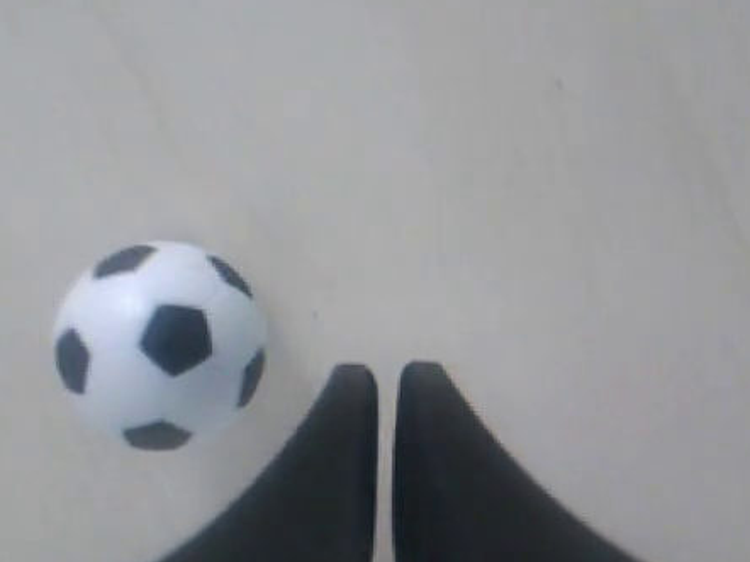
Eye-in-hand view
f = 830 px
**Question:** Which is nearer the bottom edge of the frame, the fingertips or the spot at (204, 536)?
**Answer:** The spot at (204, 536).

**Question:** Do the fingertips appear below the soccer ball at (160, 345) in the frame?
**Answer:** Yes.

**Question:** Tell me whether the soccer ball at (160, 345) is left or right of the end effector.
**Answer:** Left.

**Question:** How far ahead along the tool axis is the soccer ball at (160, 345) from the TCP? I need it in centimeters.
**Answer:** 1.2 cm.

